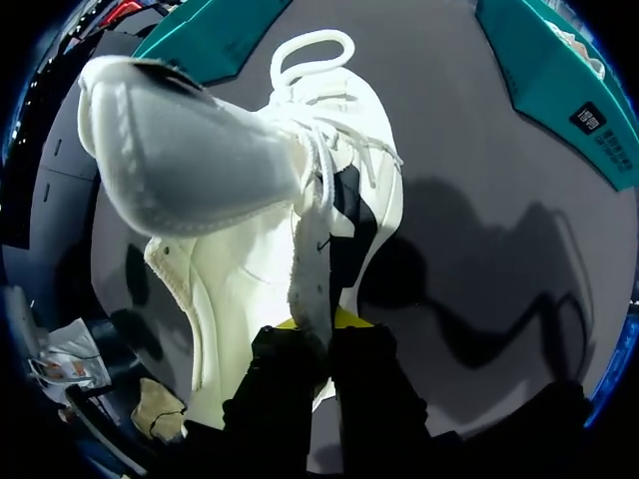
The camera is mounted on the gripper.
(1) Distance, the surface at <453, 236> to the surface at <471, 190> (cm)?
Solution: About 5cm apart.
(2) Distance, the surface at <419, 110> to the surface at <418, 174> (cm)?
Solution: About 8cm apart.
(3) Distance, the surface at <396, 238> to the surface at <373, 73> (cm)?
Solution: About 20cm apart.
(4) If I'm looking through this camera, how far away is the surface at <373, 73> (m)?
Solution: 0.20m from the camera.
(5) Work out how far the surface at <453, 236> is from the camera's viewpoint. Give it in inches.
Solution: It's roughly 7in from the lens.
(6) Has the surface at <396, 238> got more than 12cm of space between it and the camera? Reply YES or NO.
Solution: YES
